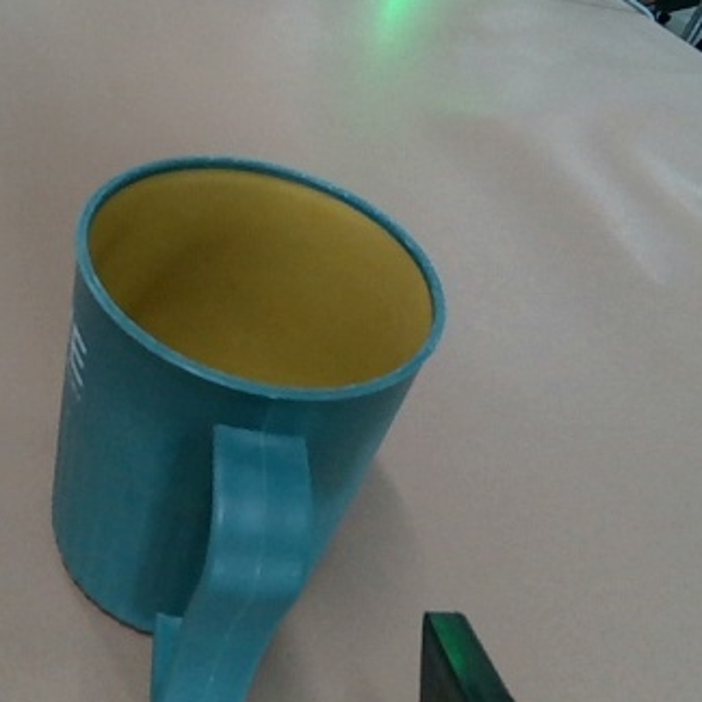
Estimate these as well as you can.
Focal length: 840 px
How far sideways must you move the gripper to be aligned with the handle located at (206, 657)?

Looks like 0.6 cm right.

gripper-frame offset to the ribbed dark teal mug located at (258, 319)?

I'd say 1.8 cm right, 5.3 cm up and 7.0 cm forward.

Give the depth of the handle located at (206, 657) relative to the camera.

The camera is 16.5 cm from the handle located at (206, 657).

